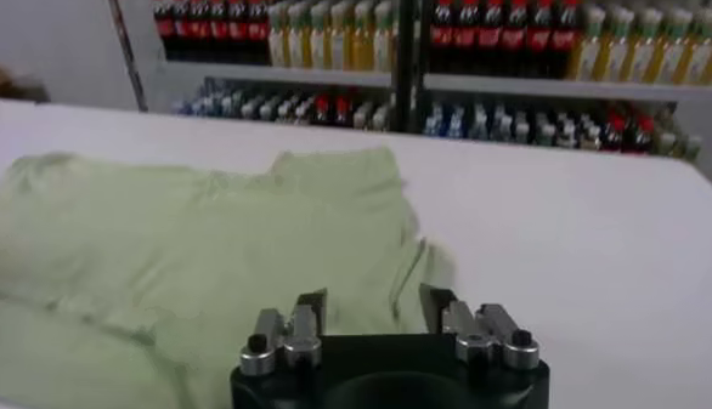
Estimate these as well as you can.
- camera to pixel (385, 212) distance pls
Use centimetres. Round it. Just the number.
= 47
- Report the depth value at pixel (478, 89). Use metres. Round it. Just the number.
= 1.28
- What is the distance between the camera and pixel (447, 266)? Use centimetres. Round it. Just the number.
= 39
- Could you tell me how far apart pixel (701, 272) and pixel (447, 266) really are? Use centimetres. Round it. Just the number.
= 24
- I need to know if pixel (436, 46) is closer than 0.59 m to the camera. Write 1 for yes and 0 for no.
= 0
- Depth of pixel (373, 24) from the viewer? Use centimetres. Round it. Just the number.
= 131
